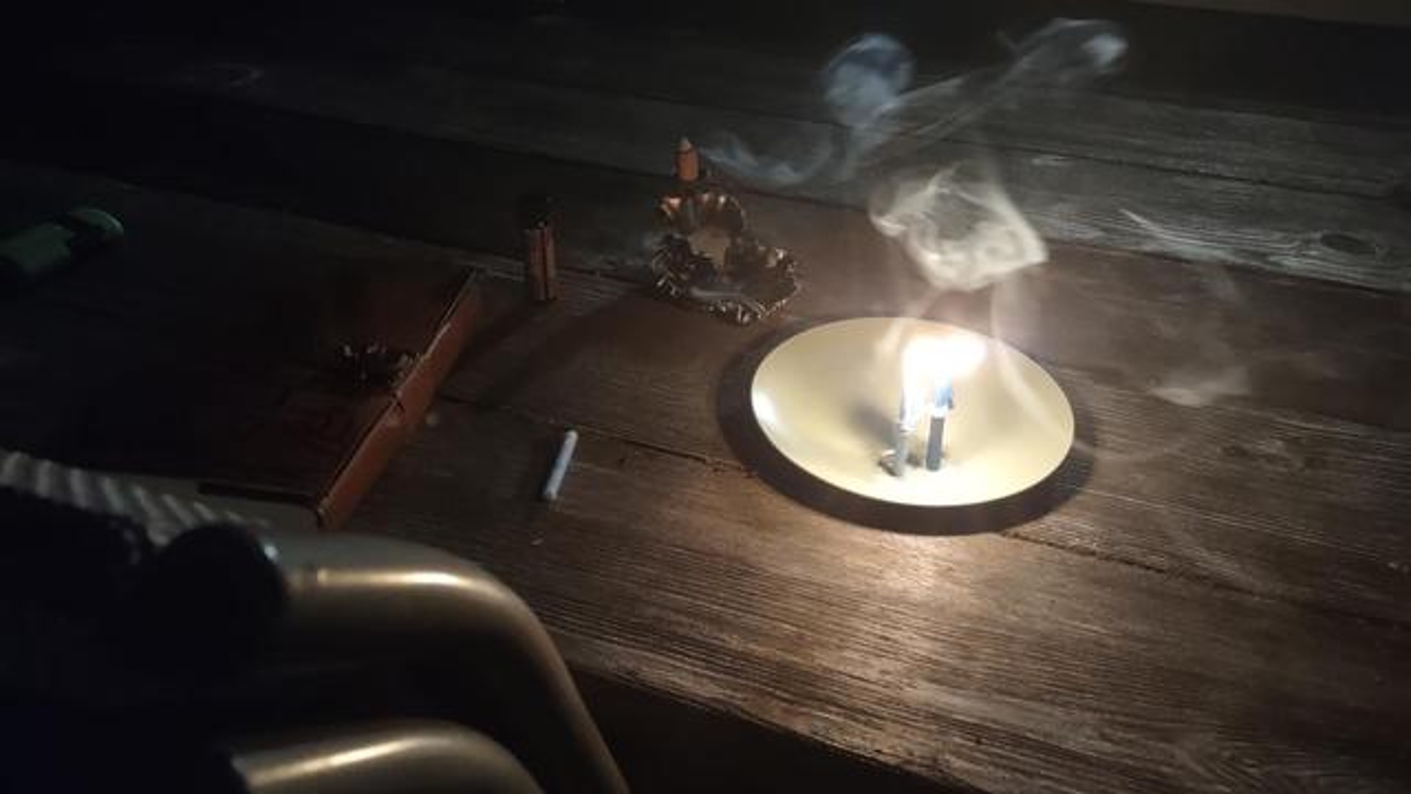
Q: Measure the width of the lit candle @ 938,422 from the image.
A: 0.7cm.
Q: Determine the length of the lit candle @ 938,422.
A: 4.9cm.
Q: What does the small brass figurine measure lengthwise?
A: 11.8cm.
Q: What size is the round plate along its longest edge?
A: 17.6cm.
